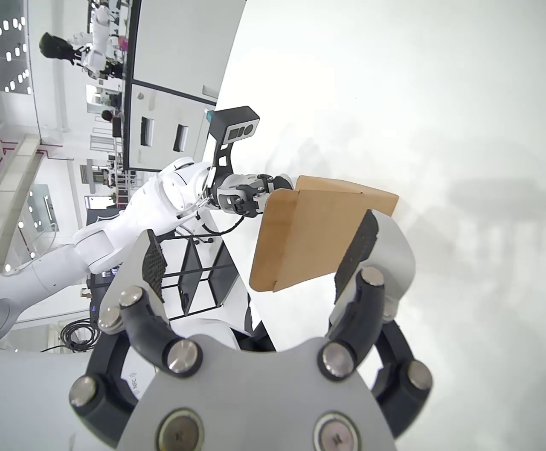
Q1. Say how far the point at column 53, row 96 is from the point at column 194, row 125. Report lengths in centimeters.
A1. Approximately 556 cm.

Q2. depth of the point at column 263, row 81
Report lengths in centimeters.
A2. Approximately 42 cm.

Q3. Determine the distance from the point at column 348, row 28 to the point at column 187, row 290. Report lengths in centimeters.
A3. Approximately 190 cm.

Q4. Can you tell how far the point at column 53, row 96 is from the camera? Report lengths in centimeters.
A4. Approximately 391 cm.

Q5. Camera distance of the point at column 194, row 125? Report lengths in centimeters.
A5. Approximately 85 cm.

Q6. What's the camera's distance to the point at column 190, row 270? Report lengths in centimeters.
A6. Approximately 145 cm.

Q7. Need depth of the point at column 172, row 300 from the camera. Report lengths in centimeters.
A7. Approximately 337 cm.

